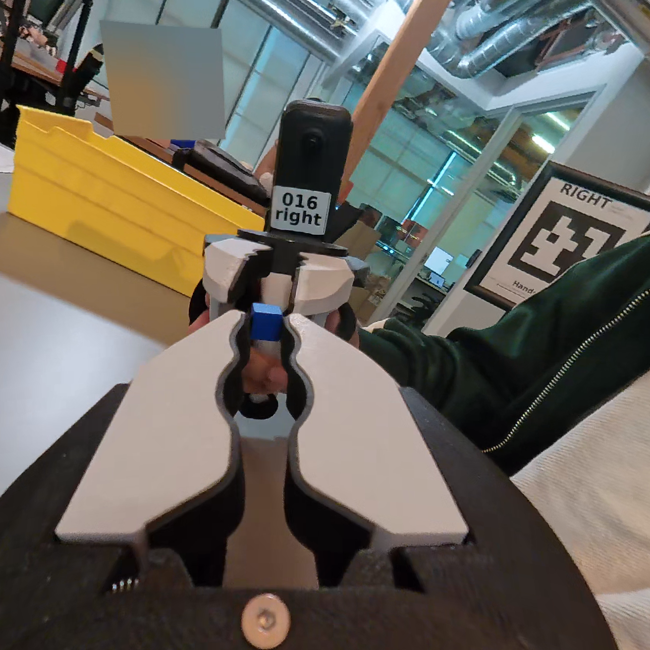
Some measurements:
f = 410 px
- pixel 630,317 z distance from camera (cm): 32.1
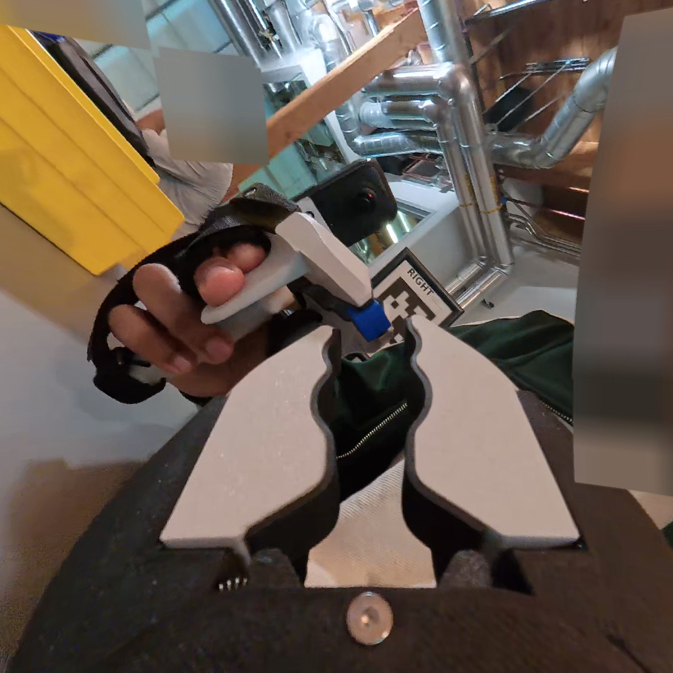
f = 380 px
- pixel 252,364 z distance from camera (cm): 22.2
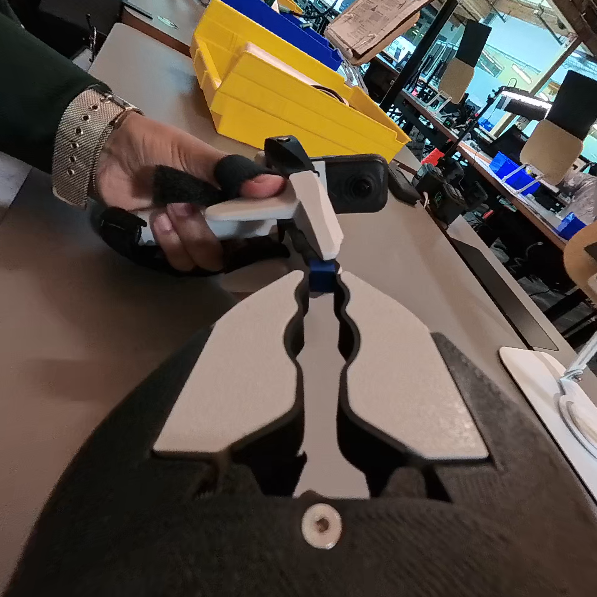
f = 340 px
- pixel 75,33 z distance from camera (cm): 81.6
